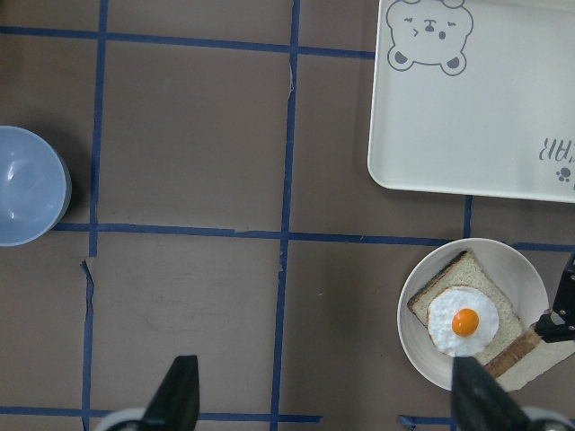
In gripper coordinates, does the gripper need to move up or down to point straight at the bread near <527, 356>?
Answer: Down
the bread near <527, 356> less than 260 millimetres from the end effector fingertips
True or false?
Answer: False
